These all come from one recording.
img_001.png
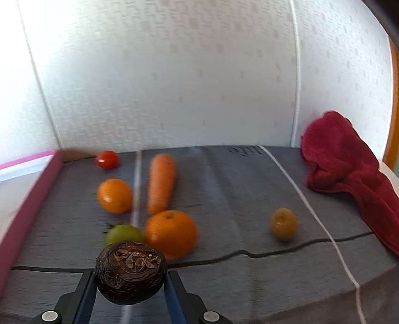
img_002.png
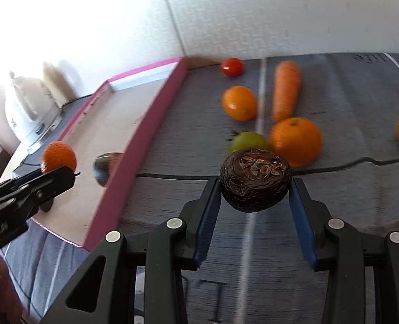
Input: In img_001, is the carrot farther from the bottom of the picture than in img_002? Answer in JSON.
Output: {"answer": "no"}
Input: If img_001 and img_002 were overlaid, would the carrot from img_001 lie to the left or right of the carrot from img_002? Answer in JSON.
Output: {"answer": "left"}
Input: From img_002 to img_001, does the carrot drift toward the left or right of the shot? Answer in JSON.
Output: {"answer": "left"}
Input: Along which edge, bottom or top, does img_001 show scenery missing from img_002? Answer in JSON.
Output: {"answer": "top"}
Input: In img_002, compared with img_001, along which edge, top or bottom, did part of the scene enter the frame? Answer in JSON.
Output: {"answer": "bottom"}
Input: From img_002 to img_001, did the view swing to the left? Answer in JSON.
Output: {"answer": "no"}
